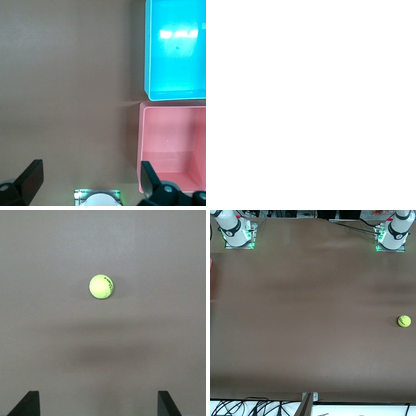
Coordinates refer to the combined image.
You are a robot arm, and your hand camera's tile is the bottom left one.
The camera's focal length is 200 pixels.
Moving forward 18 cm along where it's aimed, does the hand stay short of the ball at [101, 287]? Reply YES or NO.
YES

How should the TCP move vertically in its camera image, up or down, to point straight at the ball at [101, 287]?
up

